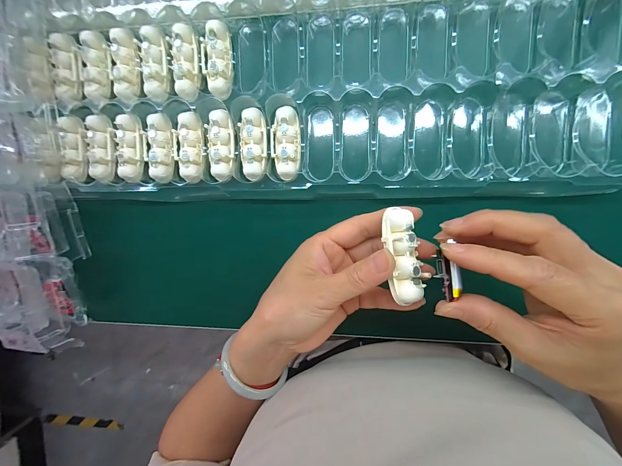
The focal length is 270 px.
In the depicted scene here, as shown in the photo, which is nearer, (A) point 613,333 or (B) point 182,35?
(A) point 613,333

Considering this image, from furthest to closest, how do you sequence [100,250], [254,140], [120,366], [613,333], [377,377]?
[120,366] → [100,250] → [254,140] → [377,377] → [613,333]

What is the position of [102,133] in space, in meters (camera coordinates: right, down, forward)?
(-0.201, -0.097, 0.259)

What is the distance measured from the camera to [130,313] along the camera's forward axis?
0.310 metres

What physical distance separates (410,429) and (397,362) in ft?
0.225

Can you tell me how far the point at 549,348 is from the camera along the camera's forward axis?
14.5cm

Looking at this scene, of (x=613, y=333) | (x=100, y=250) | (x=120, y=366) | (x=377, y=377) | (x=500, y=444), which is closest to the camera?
(x=613, y=333)

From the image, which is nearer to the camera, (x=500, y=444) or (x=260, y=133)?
(x=500, y=444)

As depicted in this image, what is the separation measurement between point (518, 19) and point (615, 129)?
0.383 feet

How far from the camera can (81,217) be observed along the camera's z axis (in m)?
0.255

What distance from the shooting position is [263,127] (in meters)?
0.247

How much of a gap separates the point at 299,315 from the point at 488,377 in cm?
14.6

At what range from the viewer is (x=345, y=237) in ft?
0.656

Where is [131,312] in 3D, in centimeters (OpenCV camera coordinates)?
(-20.8, 9.2, 31.0)

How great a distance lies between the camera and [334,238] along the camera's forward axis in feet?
0.657

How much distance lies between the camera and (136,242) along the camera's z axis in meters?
0.305

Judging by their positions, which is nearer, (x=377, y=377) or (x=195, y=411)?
(x=377, y=377)

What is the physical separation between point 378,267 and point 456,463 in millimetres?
115

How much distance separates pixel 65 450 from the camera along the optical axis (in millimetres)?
1312

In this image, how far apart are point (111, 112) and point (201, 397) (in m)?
0.278

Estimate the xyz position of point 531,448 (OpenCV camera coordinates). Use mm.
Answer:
(124, 121, 151)

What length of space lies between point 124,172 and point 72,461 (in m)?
1.889

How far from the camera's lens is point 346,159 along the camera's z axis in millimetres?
245
